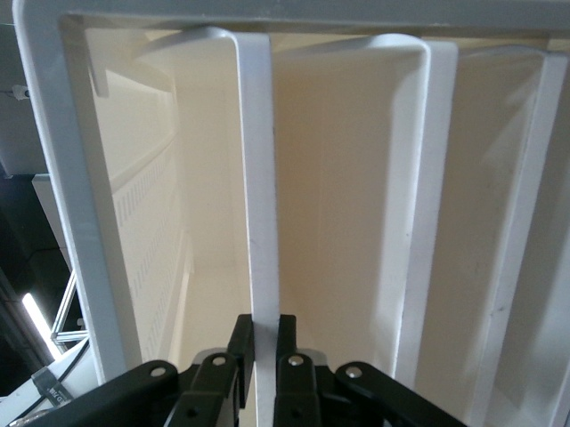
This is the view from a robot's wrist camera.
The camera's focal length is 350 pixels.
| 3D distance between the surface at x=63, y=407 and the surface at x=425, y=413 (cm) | 9.8 |
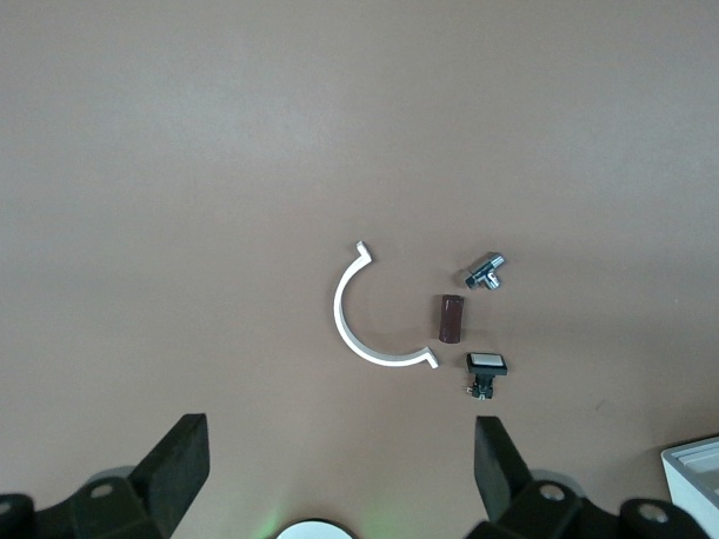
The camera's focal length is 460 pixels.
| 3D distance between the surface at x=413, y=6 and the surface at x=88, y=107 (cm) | 44.1 |
